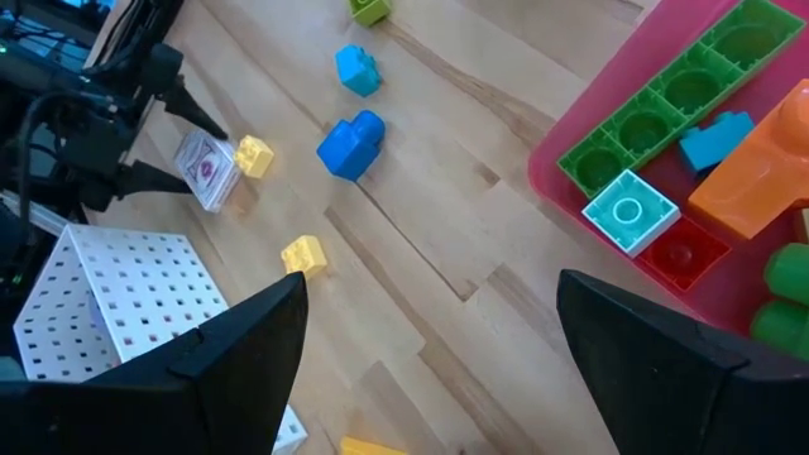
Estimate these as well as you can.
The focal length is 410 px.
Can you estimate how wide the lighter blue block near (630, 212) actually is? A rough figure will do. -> around 35 mm
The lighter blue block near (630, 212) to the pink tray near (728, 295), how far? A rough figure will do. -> around 84 mm
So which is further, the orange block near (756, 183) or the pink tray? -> the pink tray
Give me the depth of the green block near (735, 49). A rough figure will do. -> around 219 mm
